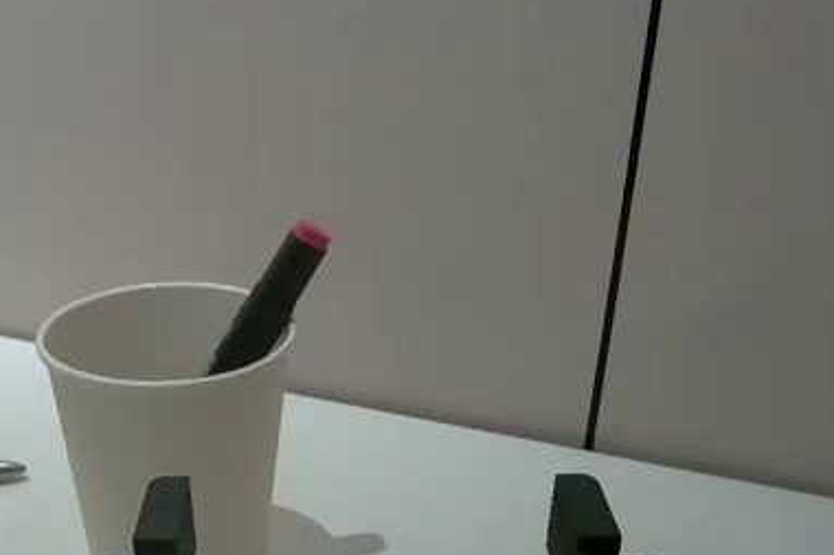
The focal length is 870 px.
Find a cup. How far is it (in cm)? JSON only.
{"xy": [126, 352], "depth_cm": 32.7}
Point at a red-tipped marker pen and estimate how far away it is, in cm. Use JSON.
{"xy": [257, 327], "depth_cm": 29.5}
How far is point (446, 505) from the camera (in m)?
0.394
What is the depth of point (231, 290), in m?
0.322
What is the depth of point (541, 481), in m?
0.412
